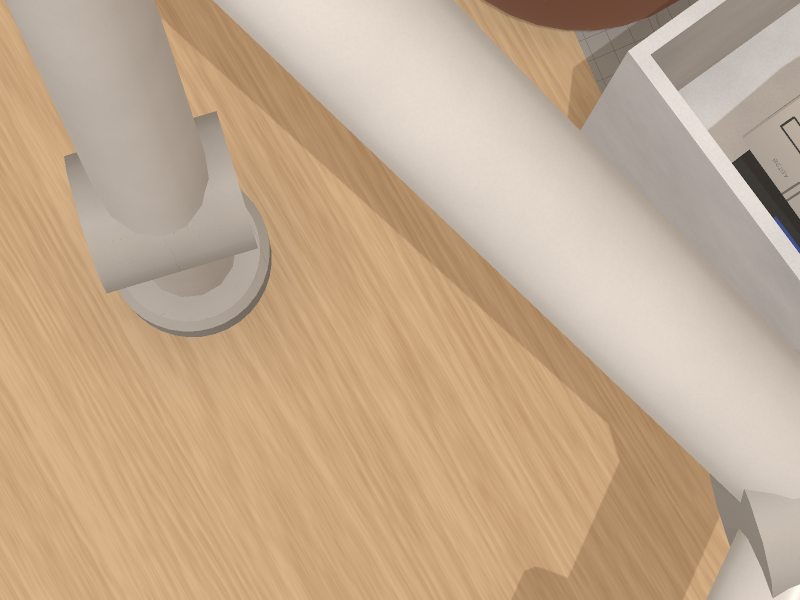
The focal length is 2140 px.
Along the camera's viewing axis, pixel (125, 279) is 0.776 meters out.
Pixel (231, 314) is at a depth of 0.923 meters.
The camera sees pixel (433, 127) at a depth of 0.513 meters.
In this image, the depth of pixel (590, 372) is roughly 0.958 meters.
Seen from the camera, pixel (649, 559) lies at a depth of 0.949 meters.
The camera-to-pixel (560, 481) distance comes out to 0.952 meters.
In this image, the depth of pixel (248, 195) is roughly 0.962 meters.
